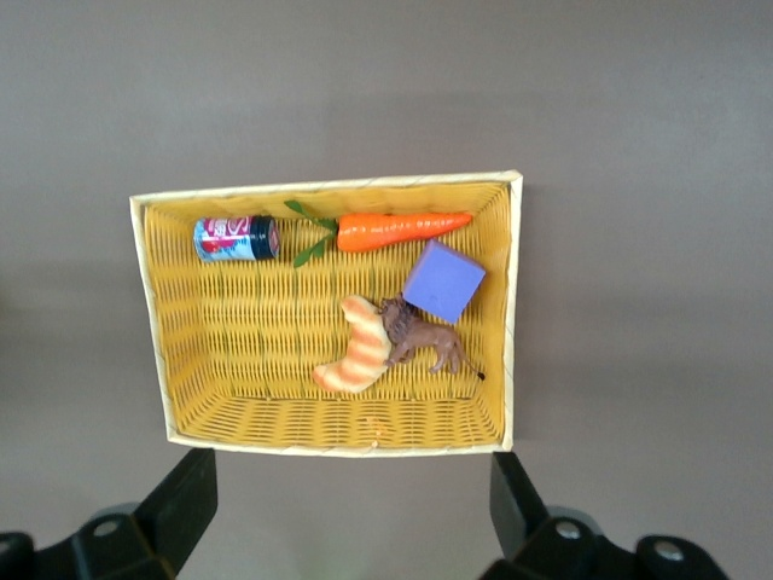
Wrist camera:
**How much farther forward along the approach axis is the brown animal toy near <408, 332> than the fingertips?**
33.9 cm.

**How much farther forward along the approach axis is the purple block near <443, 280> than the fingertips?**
30.0 cm.

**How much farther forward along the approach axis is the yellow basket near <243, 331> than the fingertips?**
39.1 cm.

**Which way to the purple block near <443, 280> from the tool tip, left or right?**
Right.

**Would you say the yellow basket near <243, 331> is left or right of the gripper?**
Left.

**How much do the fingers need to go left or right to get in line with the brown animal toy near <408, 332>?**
Right 3.5 cm.

